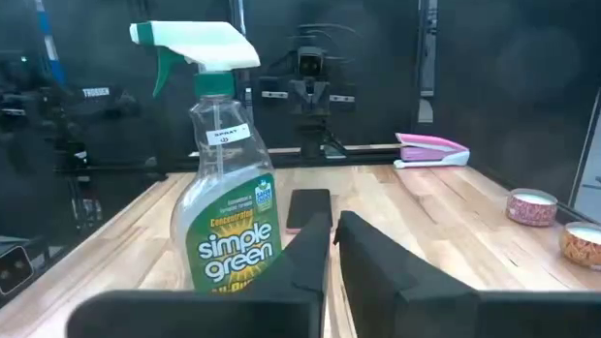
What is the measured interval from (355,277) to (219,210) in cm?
16.1

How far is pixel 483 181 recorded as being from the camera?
0.631 meters

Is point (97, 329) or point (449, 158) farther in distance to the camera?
point (449, 158)

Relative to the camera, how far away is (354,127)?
33.85 inches

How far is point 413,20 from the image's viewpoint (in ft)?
2.594

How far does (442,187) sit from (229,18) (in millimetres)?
632

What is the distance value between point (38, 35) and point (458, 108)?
102.9cm

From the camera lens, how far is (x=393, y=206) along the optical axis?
0.545 metres

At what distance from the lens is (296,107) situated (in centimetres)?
57.0

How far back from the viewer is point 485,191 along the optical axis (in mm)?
590

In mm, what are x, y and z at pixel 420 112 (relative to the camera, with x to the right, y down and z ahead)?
(327, -154, 856)

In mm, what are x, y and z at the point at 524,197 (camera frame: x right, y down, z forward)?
(344, 43, 475)

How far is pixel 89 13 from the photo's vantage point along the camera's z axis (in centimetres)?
72.0

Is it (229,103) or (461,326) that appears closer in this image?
(461,326)

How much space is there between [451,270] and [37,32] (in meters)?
0.968

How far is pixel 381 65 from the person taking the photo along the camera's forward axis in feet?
2.678

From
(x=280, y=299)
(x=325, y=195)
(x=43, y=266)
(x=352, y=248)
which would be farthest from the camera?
(x=325, y=195)

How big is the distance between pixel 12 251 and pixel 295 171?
500 millimetres

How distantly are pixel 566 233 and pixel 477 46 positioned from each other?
0.542 metres

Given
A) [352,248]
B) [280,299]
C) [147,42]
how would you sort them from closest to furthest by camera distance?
[280,299] < [352,248] < [147,42]

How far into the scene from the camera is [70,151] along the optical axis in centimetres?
79.2

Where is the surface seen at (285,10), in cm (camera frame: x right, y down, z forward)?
(-3.8, -39.4, 77.8)

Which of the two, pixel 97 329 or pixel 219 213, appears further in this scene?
pixel 219 213
